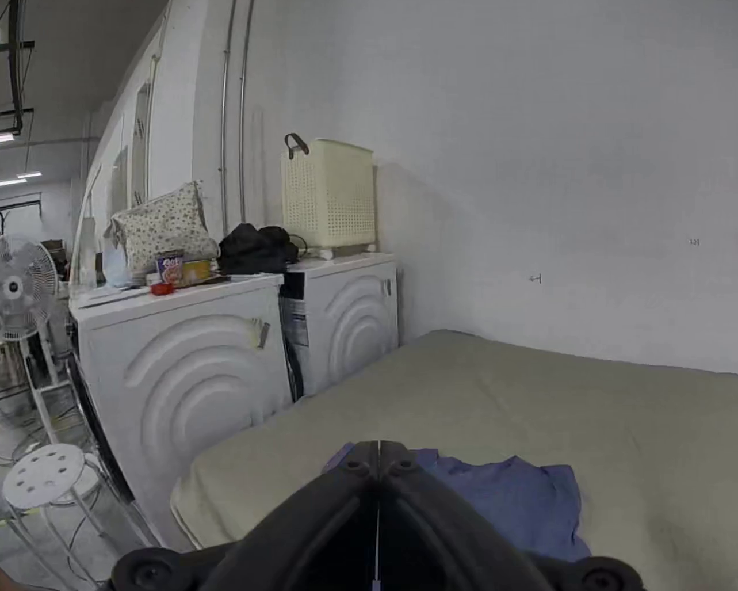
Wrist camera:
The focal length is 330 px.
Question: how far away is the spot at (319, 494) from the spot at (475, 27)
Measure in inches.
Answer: Measured point to point, the spot at (475, 27) and the spot at (319, 494) are 66.9 inches apart.

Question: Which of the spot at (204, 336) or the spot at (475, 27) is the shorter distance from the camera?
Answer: Measured from the camera, the closer of the spot at (204, 336) and the spot at (475, 27) is the spot at (204, 336).

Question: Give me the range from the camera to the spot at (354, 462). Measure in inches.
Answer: The estimated depth of the spot at (354, 462) from the camera is 3.7 inches.

